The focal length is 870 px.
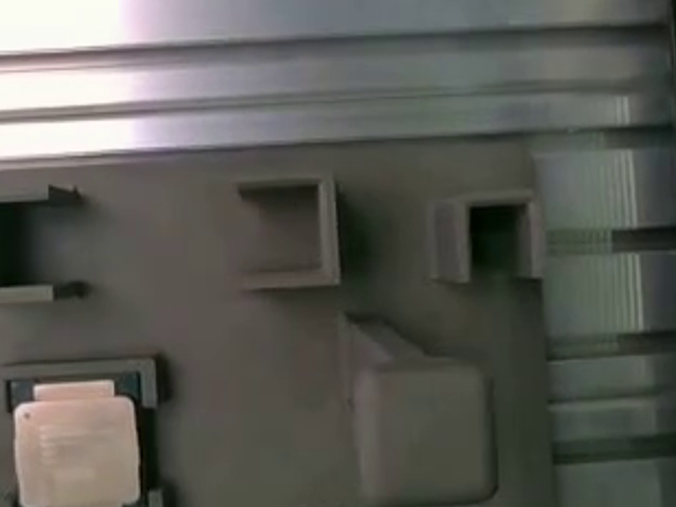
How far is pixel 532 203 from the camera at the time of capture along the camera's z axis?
0.292 m

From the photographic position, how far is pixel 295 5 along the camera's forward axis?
0.329 meters

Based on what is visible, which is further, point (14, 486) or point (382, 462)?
point (14, 486)

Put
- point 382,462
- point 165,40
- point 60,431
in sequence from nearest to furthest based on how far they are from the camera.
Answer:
point 382,462, point 60,431, point 165,40

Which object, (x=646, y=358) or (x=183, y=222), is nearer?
(x=183, y=222)

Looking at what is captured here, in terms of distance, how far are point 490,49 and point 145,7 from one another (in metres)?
0.133

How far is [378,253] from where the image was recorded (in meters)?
0.327

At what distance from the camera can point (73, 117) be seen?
324mm

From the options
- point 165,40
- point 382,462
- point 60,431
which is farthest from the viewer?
point 165,40

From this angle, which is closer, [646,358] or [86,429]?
[86,429]

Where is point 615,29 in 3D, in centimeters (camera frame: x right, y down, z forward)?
(10.7, -8.7, 33.9)

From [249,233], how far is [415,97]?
82 mm

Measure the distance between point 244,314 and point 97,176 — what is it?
75 millimetres

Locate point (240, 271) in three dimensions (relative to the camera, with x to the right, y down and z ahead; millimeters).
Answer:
(-36, 6, 322)

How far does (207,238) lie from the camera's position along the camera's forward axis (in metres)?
0.321

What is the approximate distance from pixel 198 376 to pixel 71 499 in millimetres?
61

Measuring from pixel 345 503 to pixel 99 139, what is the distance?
0.164 m

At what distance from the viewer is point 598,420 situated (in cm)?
34.1

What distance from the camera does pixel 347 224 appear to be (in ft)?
1.072

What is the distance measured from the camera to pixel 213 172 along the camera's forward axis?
0.322 m

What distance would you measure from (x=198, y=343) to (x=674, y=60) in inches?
8.02

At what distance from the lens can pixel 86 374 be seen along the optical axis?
307mm

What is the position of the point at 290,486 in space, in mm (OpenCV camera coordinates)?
(-18, 85, 325)
